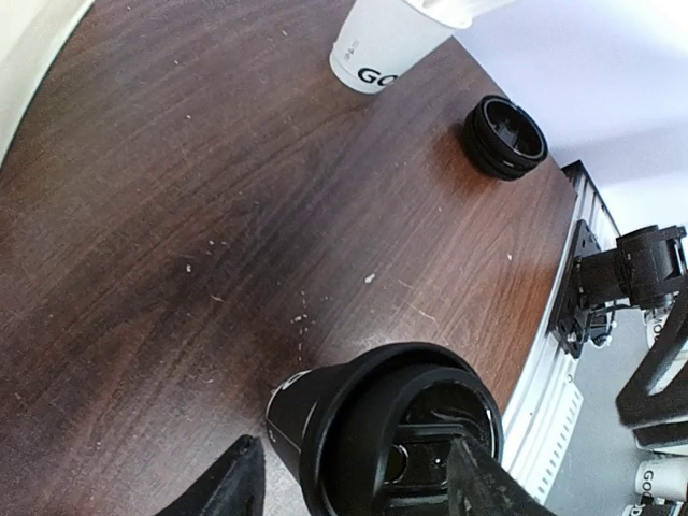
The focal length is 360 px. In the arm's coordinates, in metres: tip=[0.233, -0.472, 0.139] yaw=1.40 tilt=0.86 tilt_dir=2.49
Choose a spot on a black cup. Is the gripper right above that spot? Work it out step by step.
Black cup: pixel (361, 430)
Where the gripper would land: (332, 446)
Error right in the image ≈ 0.006 m
Error up in the image ≈ 0.006 m
Image right, in the arm's axes = (cos(yaw), sin(yaw)) = (cos(1.40), sin(1.40)) = (0.170, 0.985)
Image up, in the arm's axes = (-sin(yaw), cos(yaw)) = (-0.985, 0.170)
Move = error right · image right + error up · image up = 0.006 · (0.170, 0.985) + 0.006 · (-0.985, 0.170) = (-0.005, 0.007) m
Goal = tip + move = (0.233, -0.472) + (-0.005, 0.007) = (0.228, -0.465) m
Distance to move = √((-0.005)² + 0.007²) = 0.009 m
Lined up (within 0.02 m)? 0.009 < 0.02, so yes
